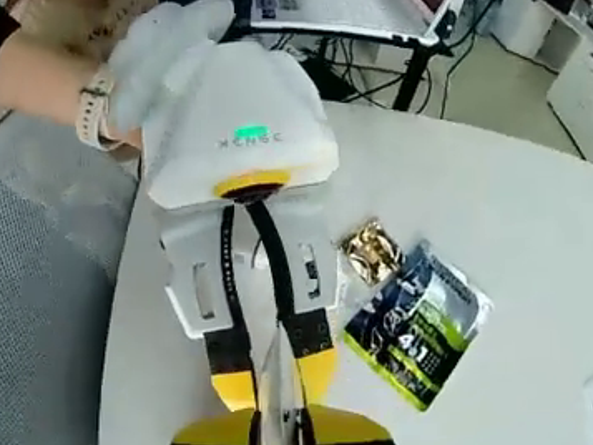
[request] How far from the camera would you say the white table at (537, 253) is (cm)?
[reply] 40.8 cm
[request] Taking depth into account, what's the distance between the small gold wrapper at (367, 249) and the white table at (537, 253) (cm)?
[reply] 26.6 cm
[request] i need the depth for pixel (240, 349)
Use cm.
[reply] 15.8 cm
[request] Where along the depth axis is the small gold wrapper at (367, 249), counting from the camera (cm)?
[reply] 37.0 cm
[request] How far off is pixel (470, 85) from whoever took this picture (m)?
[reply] 2.066 m
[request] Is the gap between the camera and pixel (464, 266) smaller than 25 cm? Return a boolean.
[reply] false
